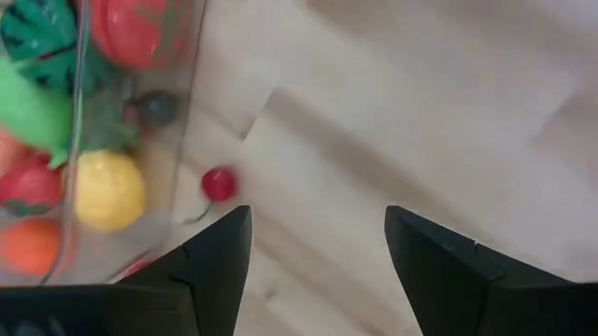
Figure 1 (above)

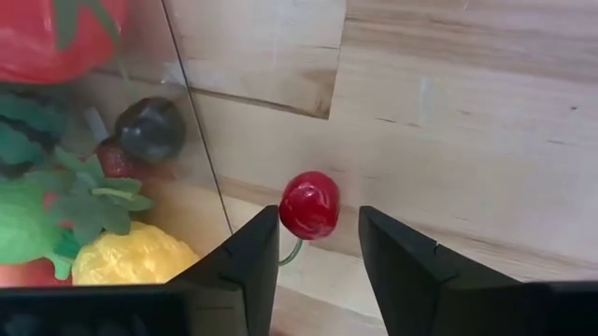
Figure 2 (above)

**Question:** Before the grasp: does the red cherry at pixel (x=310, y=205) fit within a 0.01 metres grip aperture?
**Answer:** no

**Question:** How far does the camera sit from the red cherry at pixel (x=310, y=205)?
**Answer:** ~0.104 metres

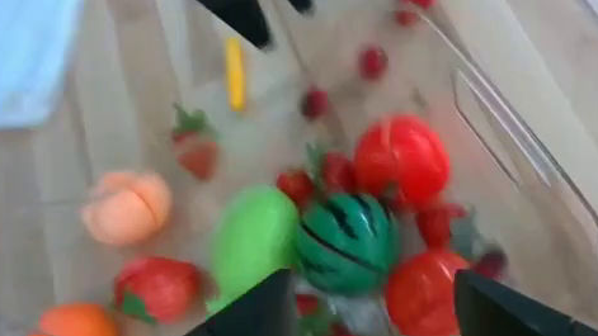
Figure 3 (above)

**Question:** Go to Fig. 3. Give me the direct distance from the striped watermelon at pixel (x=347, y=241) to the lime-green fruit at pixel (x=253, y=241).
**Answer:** ~0.062 metres

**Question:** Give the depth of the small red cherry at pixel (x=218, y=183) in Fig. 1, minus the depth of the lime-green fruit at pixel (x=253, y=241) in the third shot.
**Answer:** -0.052 metres

